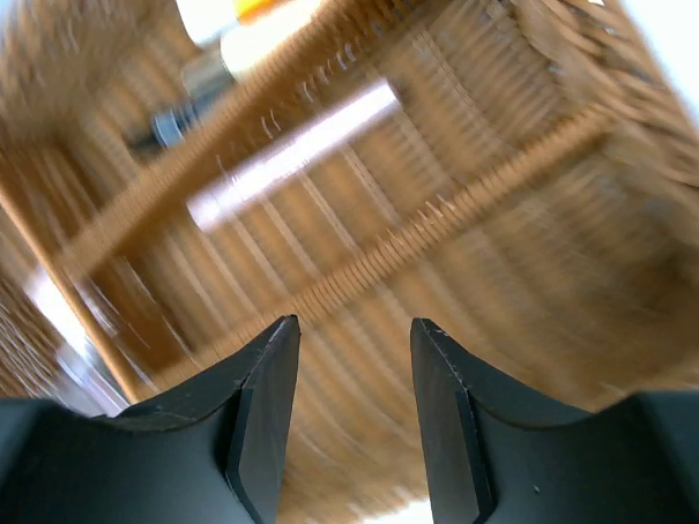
3D distance between the pale pink stick at (290, 156) and the spot at (287, 322) (millimetres): 117
dist the spot at (205, 402) to the spot at (248, 37) (millimetres): 187
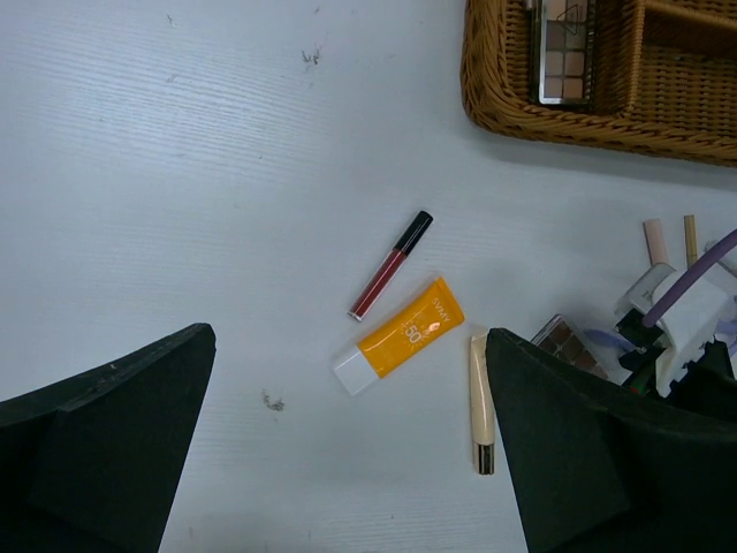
3D distance between the white table at (174, 173) and the gloss at (390, 265) (millimetres): 177
dist the spot at (712, 378) to the spot at (219, 432) (millimetres): 352
